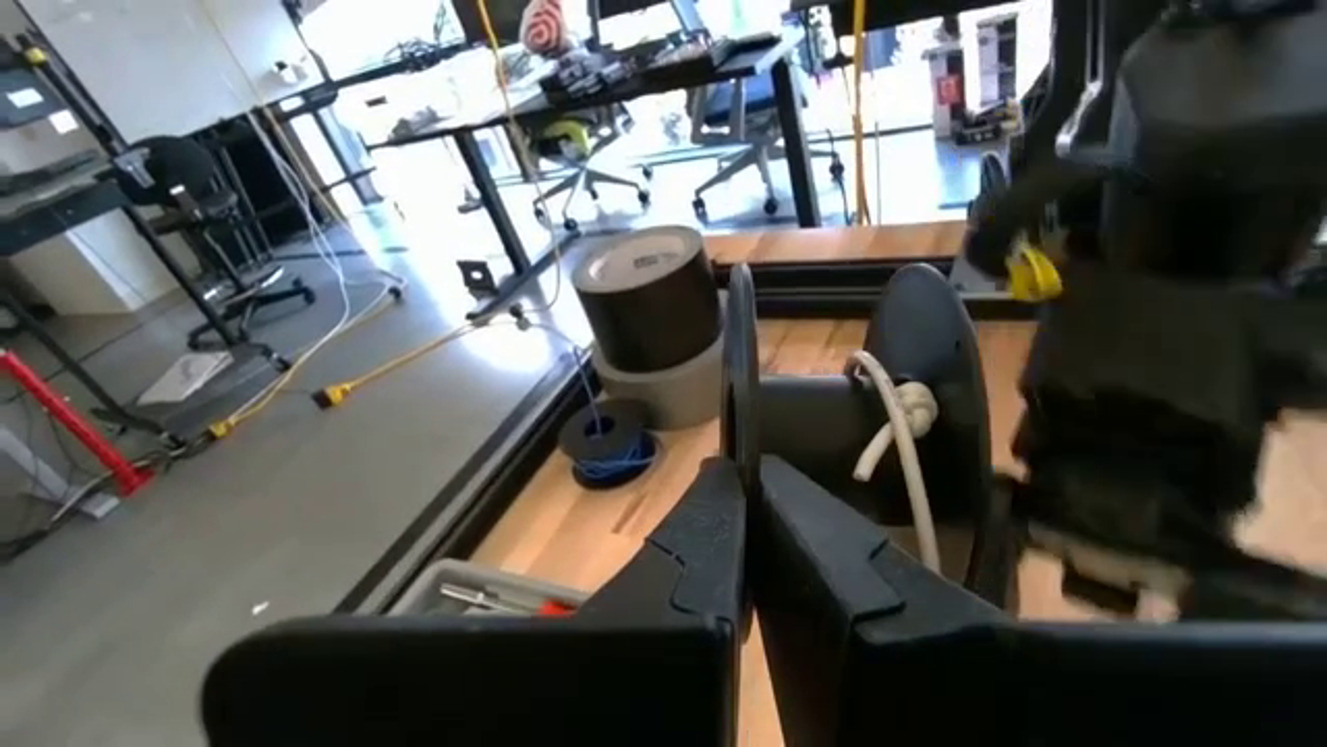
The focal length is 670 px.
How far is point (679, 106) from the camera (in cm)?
341.2
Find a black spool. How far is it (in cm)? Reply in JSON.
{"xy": [647, 291], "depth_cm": 48.2}
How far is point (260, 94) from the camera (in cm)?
384.9
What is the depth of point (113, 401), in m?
2.851
